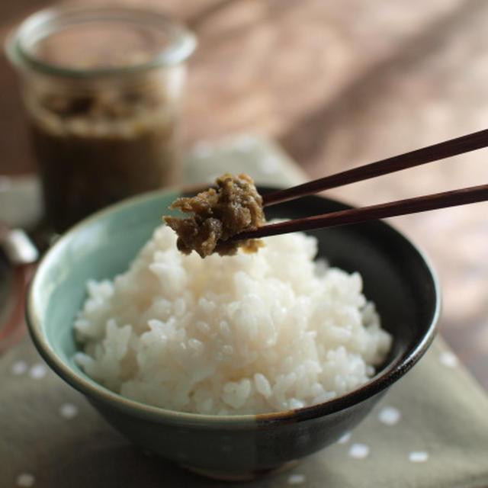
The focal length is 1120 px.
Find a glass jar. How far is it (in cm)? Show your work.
Location: (101, 103)
Edges: (98, 208), (104, 7)
Apparent span = sqrt((104 - 98)^2 + (208 - 7)^2) = 201 px
True span ≈ 8.1 cm
Distance from the camera = focal length * true span / apparent span = 1120 * 8.1 / 201 = 45.1 cm
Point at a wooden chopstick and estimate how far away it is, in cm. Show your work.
Location: (374, 212)
Edges: (234, 237), (486, 191)
Apparent span = sqrt((486 - 234)^2 + (237 - 191)^2) = 256 px
True span ≈ 7.0 cm
Distance from the camera = focal length * true span / apparent span = 1120 * 7.0 / 256 = 30.6 cm
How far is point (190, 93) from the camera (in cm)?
58.4
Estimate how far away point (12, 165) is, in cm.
52.2
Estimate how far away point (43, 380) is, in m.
0.385
